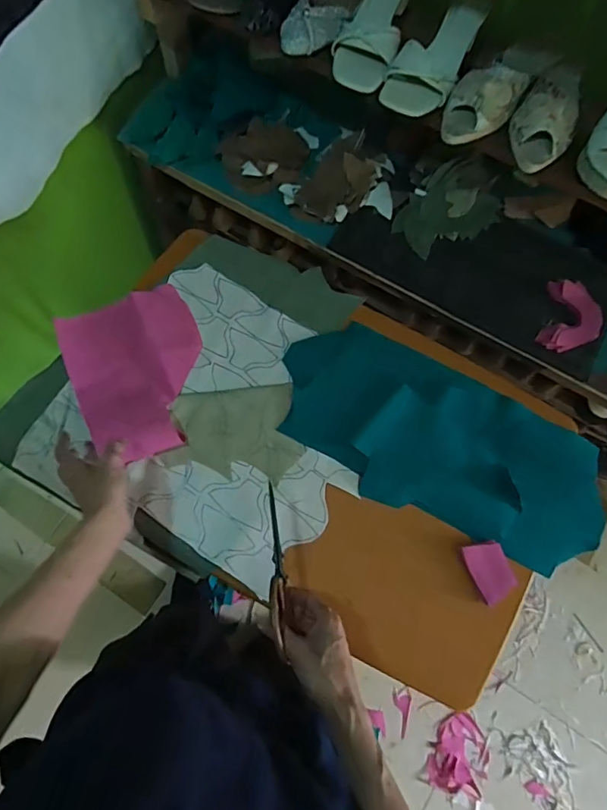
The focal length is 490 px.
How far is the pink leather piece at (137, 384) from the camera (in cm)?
74.9
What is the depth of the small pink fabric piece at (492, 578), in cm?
68.9
